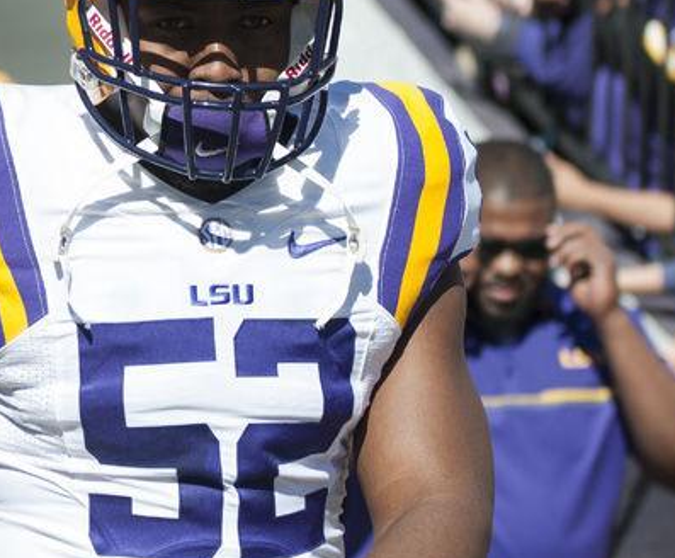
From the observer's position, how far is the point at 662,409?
781 centimetres

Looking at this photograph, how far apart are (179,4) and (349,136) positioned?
313mm

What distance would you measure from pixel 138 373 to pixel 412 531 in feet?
1.22

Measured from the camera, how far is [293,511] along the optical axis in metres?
4.48

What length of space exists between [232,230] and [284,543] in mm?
383

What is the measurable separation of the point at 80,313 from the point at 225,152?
10.8 inches

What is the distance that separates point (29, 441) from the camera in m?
4.44

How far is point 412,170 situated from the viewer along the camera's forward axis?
4.61 metres

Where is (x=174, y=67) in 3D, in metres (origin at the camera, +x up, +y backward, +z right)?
(0.26, -4.46, -0.20)

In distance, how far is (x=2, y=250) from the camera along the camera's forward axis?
433 cm

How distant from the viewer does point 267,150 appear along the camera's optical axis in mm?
4415

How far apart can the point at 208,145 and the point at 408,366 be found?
15.4 inches

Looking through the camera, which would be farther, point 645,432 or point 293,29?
point 645,432

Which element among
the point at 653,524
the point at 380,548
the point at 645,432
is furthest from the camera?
the point at 653,524

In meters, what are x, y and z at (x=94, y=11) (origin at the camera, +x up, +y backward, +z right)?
(0.33, -4.51, -0.30)

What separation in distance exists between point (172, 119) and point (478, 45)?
6511mm

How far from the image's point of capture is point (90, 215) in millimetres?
4395

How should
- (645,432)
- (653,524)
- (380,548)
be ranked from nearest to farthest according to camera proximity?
(380,548) → (645,432) → (653,524)

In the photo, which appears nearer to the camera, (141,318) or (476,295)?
(141,318)

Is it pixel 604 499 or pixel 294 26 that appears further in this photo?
pixel 604 499

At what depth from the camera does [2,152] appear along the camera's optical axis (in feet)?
14.4

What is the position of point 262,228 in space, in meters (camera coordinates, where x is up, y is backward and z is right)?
(0.06, -4.49, -0.09)

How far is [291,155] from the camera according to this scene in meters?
4.45
